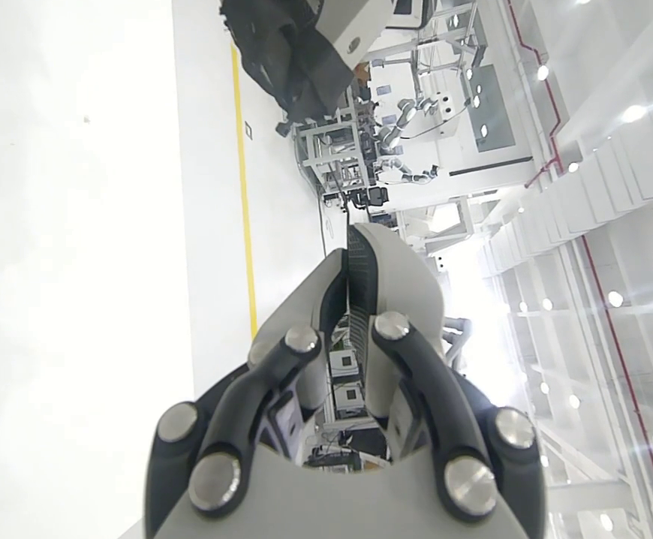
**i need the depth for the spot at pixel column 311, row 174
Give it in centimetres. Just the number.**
442.2

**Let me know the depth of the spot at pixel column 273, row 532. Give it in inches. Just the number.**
2.2

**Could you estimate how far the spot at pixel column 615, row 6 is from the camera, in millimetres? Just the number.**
3600

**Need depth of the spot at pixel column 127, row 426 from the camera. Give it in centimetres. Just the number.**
42.3

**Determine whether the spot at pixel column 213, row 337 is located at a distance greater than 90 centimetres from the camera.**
Yes.

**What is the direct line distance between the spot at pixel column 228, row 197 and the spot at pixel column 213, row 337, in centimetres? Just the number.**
93.8

